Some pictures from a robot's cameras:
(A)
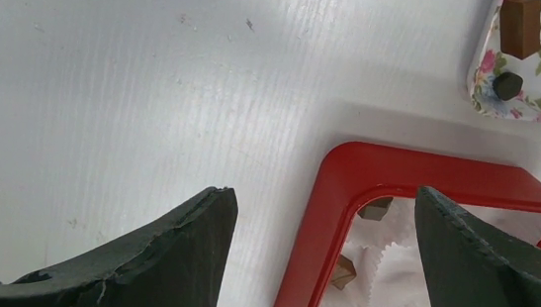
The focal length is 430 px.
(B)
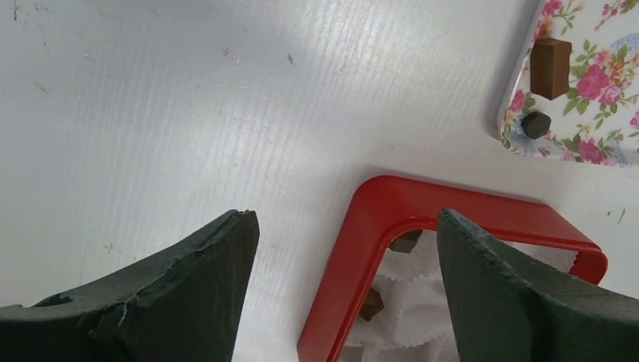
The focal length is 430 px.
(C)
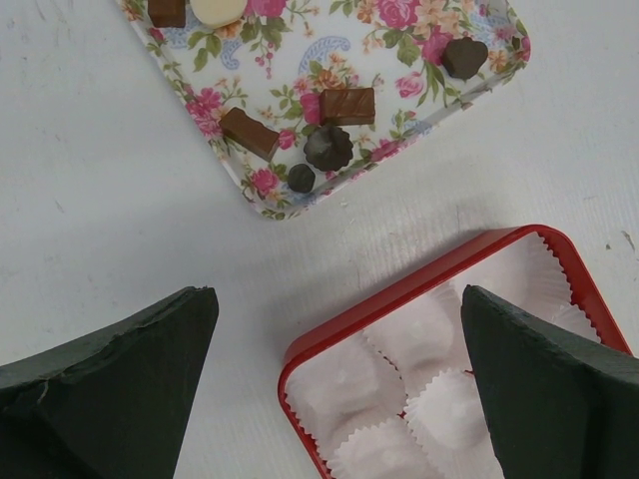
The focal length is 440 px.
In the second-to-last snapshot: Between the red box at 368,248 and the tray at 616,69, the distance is 21.3 cm.
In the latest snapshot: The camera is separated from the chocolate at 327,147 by 26.6 cm.
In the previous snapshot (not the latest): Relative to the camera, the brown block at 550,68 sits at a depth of 25.6 cm.
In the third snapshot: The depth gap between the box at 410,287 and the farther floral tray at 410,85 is 4.5 cm.
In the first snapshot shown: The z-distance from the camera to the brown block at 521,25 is 23.5 cm.
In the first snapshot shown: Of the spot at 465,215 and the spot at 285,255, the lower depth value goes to the spot at 465,215.
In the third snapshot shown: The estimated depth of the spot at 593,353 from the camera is 8.7 cm.
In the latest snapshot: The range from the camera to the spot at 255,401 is 28.3 cm.
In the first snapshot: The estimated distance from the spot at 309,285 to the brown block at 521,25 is 20.9 cm.
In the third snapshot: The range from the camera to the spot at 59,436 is 7.2 cm.
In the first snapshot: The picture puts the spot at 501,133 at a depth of 29.6 cm.
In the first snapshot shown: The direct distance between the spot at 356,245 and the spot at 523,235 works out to 13.6 cm.
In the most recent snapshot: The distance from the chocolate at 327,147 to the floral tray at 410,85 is 7.5 cm.
